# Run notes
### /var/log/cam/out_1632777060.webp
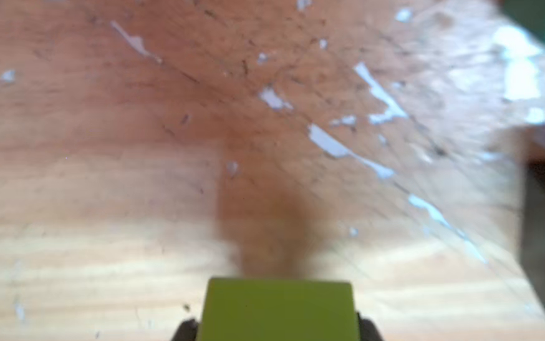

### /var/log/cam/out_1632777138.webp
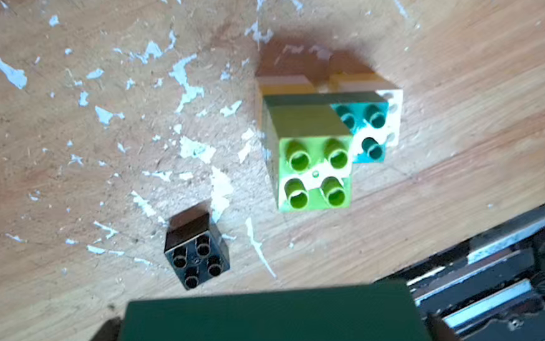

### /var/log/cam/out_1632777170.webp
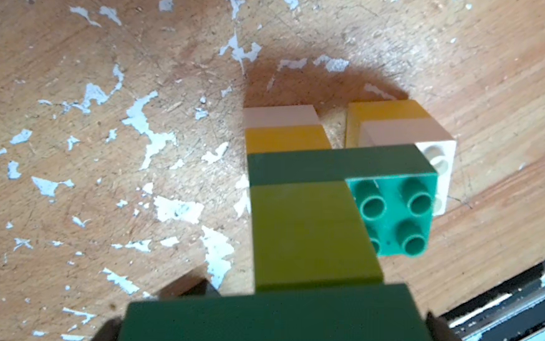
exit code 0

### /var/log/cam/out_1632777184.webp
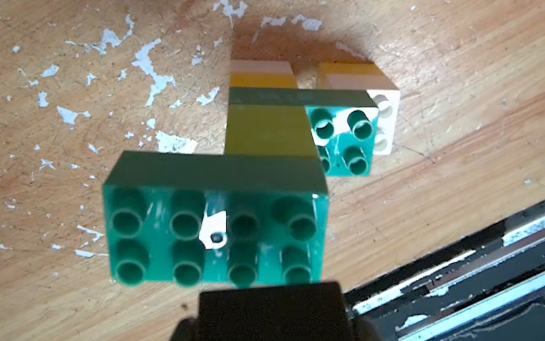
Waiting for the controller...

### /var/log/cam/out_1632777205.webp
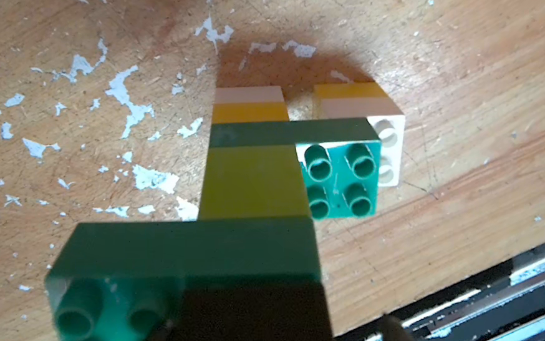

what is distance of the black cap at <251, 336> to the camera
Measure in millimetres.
86 millimetres.
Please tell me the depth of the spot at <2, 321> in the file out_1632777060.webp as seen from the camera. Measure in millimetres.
143 millimetres.
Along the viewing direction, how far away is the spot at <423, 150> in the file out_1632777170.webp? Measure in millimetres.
167 millimetres.
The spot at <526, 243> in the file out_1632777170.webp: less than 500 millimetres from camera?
Yep.
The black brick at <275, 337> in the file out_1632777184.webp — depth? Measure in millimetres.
89 millimetres.
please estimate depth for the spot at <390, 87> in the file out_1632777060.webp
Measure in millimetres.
89 millimetres.
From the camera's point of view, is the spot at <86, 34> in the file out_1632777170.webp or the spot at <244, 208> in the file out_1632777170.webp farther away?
The spot at <244, 208> in the file out_1632777170.webp.
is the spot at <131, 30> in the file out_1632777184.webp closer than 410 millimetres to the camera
Yep.
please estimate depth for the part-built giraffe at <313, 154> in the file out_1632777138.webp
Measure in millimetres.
175 millimetres.
